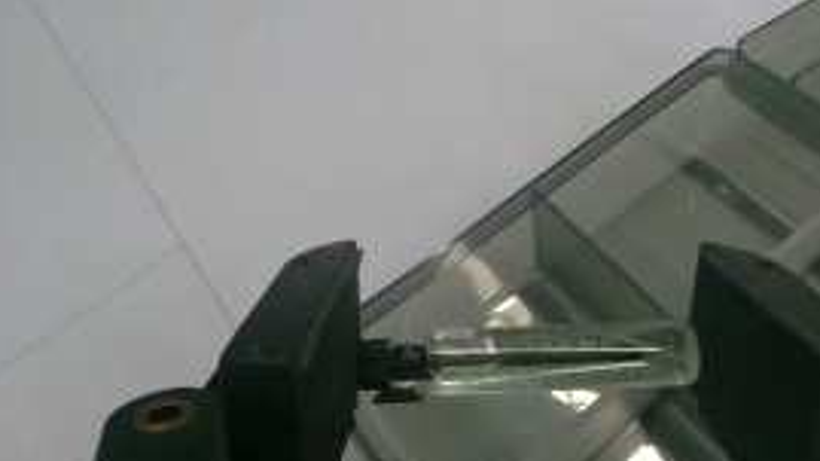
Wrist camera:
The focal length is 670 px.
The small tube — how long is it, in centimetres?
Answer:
3.9 cm
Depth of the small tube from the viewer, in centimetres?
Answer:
8.4 cm
